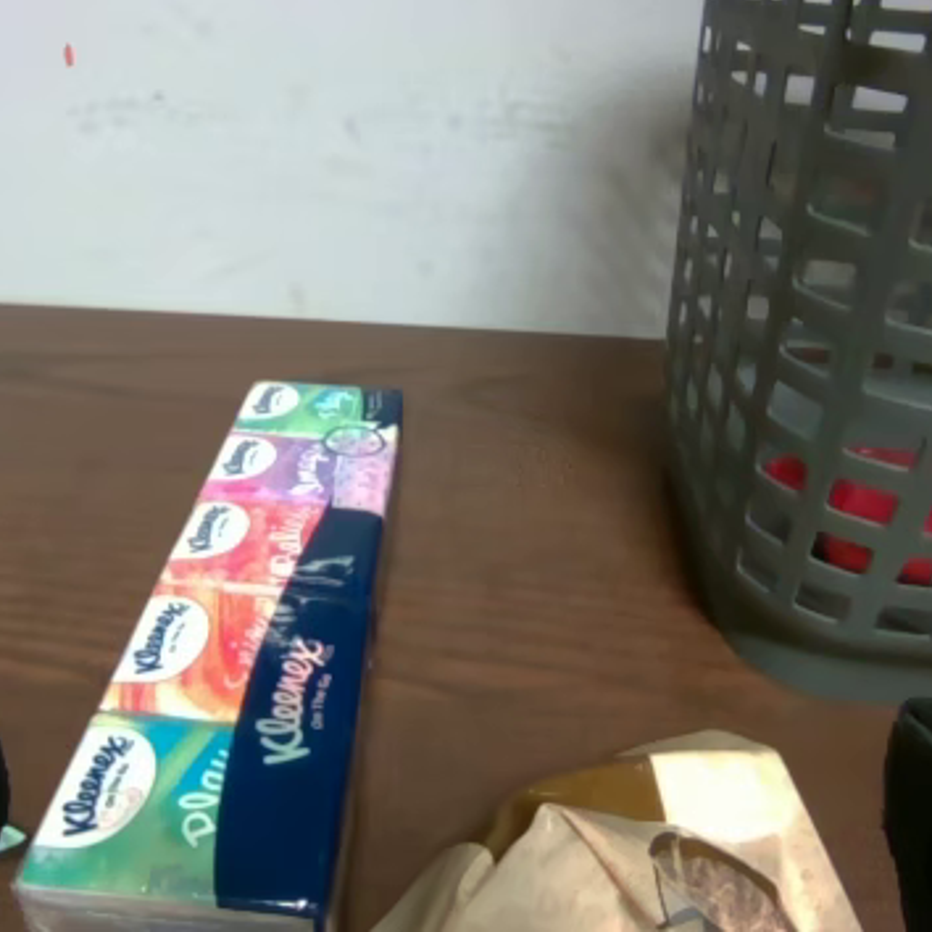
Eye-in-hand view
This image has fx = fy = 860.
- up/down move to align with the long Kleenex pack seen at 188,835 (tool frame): Down: 0.102 metres
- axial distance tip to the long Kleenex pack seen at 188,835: 0.076 metres
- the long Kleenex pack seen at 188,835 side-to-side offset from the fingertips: Left: 0.054 metres
